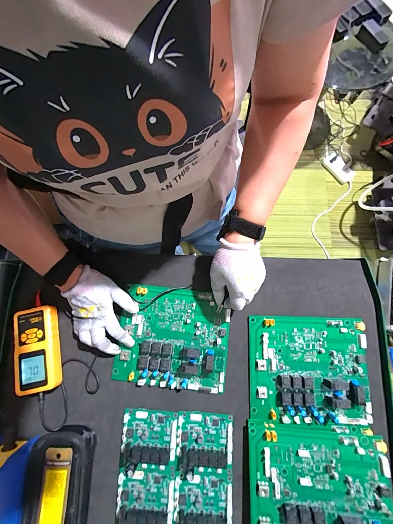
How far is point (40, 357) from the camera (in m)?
0.41
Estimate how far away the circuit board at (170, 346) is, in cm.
41.9
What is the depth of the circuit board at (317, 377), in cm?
40.5
